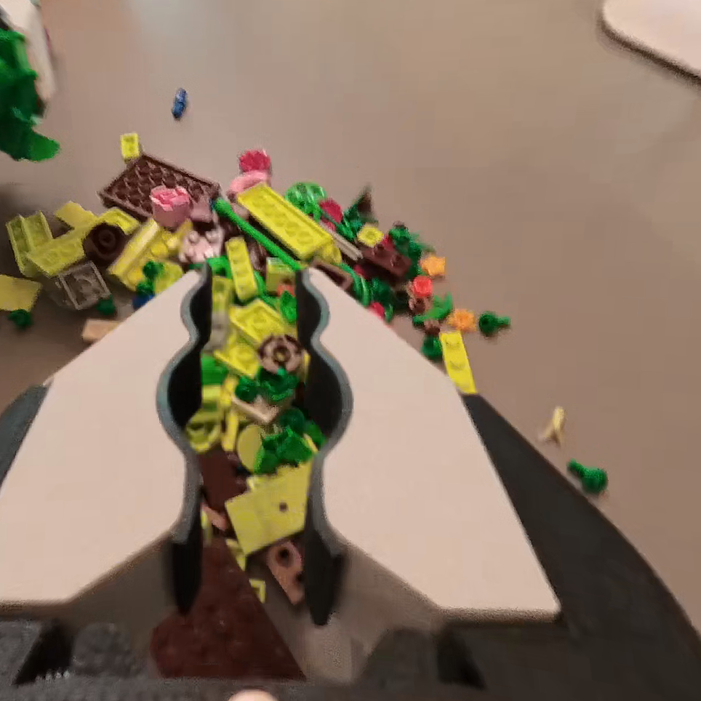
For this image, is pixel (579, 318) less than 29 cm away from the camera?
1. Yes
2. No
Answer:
1.
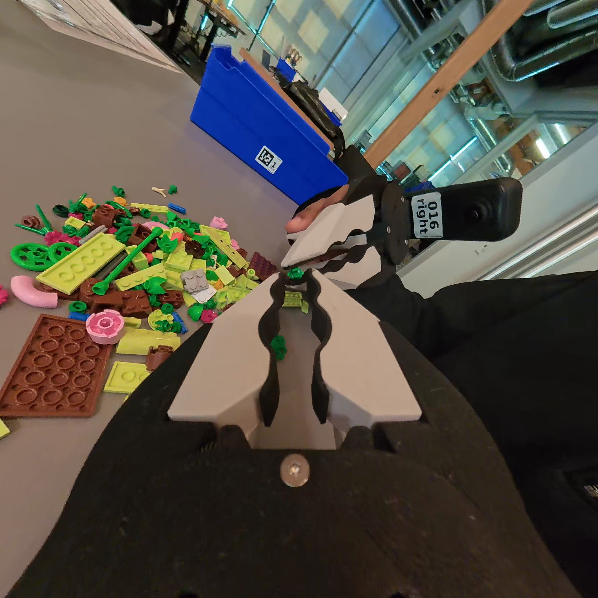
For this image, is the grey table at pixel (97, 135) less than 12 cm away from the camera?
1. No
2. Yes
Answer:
1.
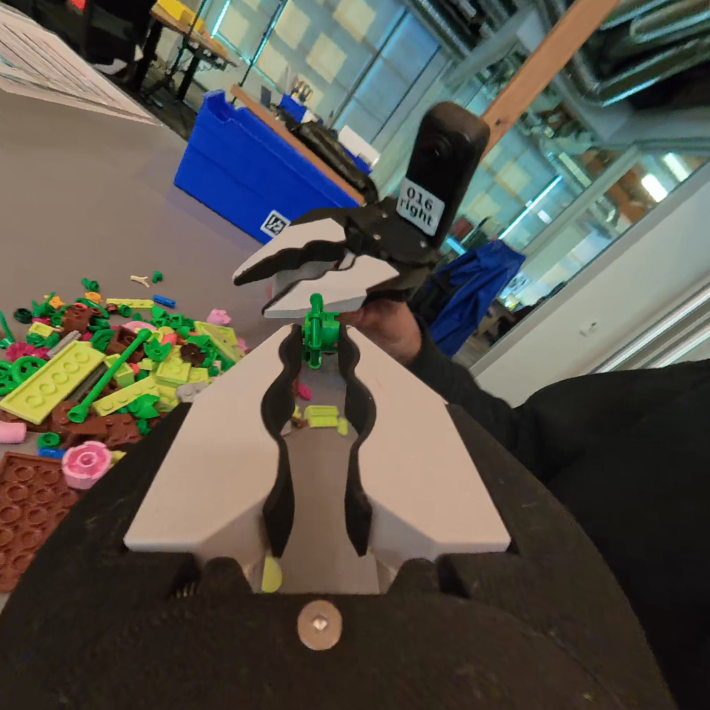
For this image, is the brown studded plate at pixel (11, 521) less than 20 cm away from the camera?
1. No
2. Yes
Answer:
2.
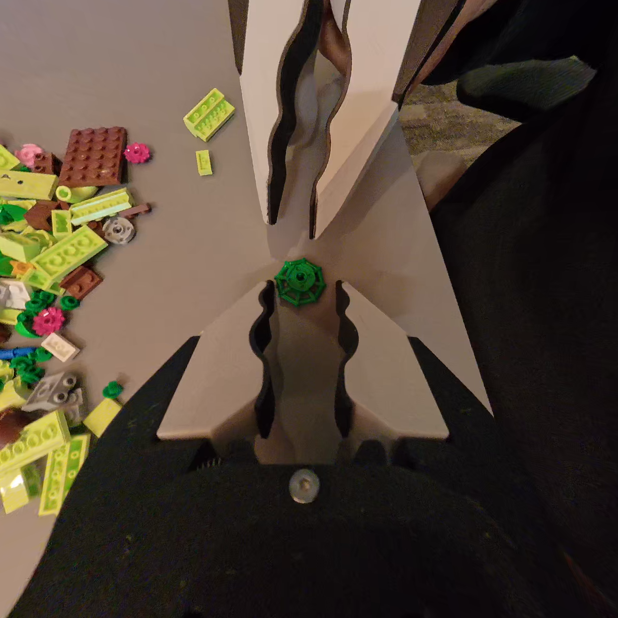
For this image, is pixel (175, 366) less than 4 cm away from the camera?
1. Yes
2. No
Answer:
2.
